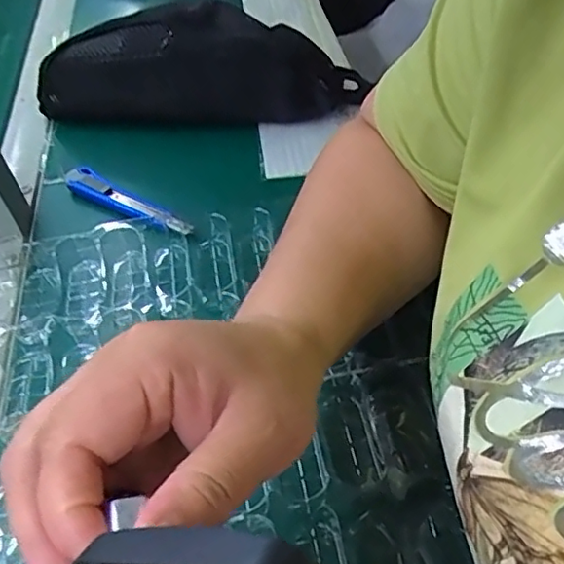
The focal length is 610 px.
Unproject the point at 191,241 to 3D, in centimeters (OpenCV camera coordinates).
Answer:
(-6.8, -3.0, 46.4)

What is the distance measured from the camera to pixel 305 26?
2.242ft

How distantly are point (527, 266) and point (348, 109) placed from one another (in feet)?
1.238

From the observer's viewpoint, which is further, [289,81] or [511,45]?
[289,81]

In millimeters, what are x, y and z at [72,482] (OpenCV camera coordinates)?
(-62, 60, 182)

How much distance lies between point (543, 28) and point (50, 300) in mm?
354

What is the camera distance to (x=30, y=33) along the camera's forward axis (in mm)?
737

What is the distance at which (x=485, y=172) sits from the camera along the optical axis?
0.265 metres

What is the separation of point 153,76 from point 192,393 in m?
0.414

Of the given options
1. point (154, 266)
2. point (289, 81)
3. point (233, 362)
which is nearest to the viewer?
point (233, 362)

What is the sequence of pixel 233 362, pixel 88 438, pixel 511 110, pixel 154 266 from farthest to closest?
pixel 154 266 > pixel 511 110 > pixel 233 362 > pixel 88 438

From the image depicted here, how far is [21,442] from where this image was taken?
7.87 inches

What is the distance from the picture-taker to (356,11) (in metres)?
1.255

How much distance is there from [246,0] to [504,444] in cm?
66.2

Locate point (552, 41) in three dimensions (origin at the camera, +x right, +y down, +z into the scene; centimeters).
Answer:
(9.9, -8.8, 22.2)

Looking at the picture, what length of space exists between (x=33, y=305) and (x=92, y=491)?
0.287m

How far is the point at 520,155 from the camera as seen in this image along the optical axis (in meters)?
0.249

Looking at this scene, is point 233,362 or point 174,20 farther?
point 174,20

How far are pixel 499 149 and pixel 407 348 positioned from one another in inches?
6.20

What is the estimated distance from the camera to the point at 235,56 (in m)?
0.558

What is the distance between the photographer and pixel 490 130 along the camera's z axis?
0.254 meters

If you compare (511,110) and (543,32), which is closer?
(543,32)

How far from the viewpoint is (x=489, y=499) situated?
227 mm
